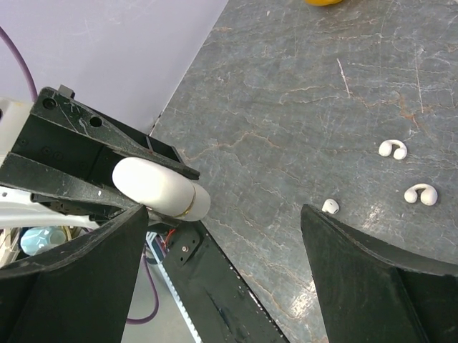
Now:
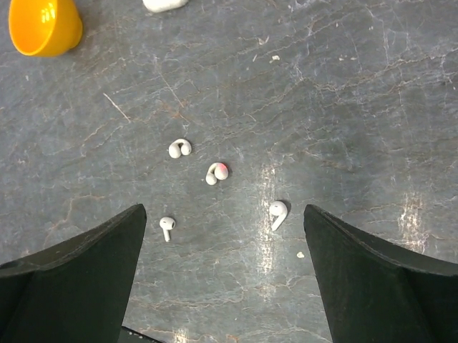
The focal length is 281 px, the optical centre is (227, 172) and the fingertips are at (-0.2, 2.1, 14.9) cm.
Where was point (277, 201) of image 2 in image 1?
out of view
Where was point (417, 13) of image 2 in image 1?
out of view
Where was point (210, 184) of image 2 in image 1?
[405, 200]
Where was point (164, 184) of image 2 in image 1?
[349, 170]
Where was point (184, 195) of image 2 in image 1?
[366, 193]
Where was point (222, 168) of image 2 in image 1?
[433, 194]
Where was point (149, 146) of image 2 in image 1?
[357, 129]
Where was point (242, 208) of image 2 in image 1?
[427, 243]
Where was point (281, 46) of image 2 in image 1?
out of view
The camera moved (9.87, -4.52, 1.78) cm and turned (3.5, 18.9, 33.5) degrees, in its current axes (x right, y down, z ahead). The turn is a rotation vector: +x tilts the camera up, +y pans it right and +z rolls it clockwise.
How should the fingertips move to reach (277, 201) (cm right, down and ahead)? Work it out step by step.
Match in image 1: out of view, so can't triangulate
Estimated depth ≈ 28.4 cm
Right of the camera = (x - centre x) × depth / focal length = (277 - 227) × 28.4 / 281 = 5.1 cm
Down from the camera = (y - centre y) × depth / focal length = (201 - 172) × 28.4 / 281 = 2.9 cm
From the fingertips = (right, down, depth) - fingertips = (5.1, 2.9, 28.4) - (-0.2, 2.1, 14.9) = (5.3, 0.8, 13.5) cm
Between the fingers? no
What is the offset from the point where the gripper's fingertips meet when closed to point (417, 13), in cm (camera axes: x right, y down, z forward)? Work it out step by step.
Match in image 1: out of view, so can't triangulate
Estimated depth ≈ 23.3 cm
Right of the camera ≈ 16.0 cm
Down from the camera ≈ -13.3 cm
From the fingertips = (right, down, depth) - fingertips = (16.0, -13.3, 23.3) - (-0.2, 2.1, 14.9) = (16.2, -15.4, 8.4) cm
Between the fingers? no
